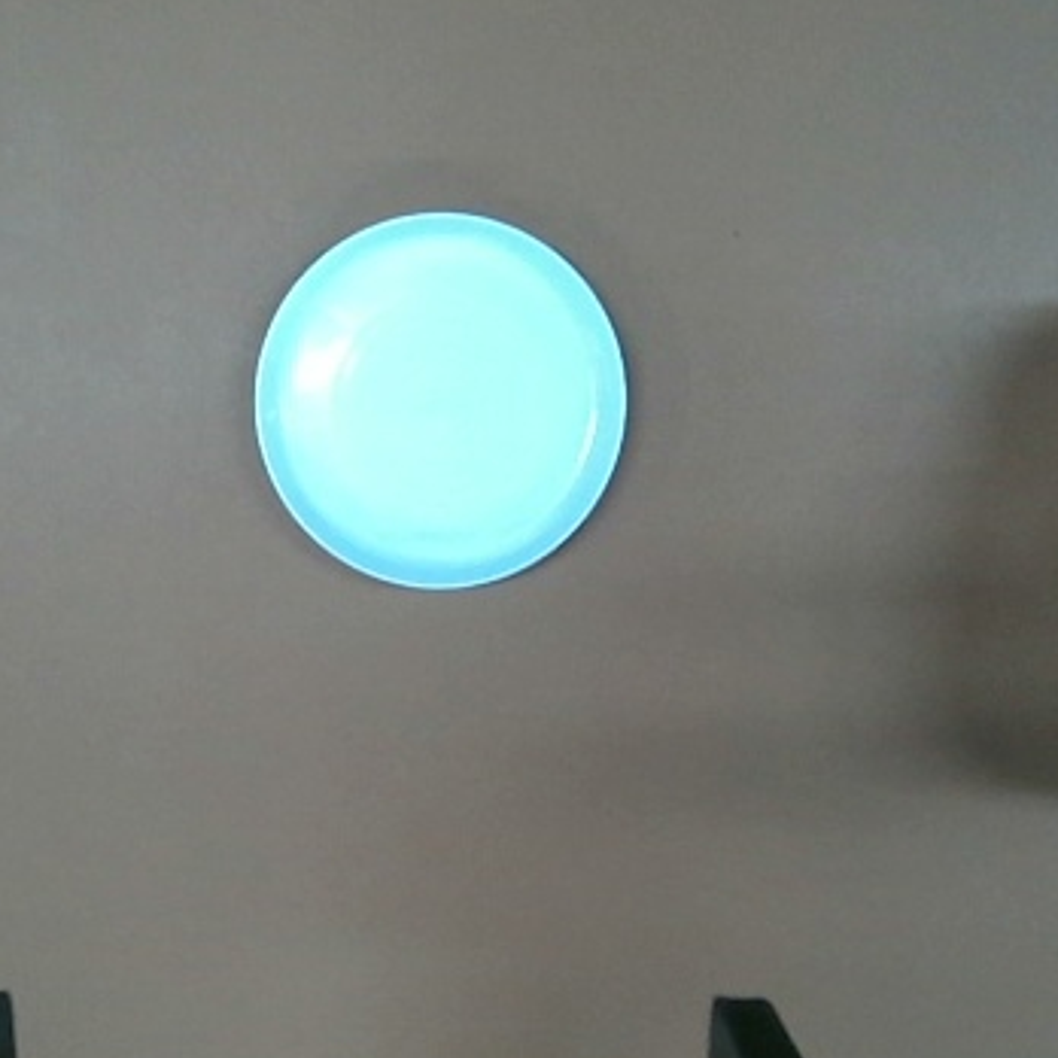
**Could you tell me the width of the light blue plate at x=442, y=390?
A. 18.7cm
B. 40.1cm**
A

**So how far away from us is the light blue plate at x=442, y=390 in this picture?
A. 59.9cm
B. 123.7cm**
A

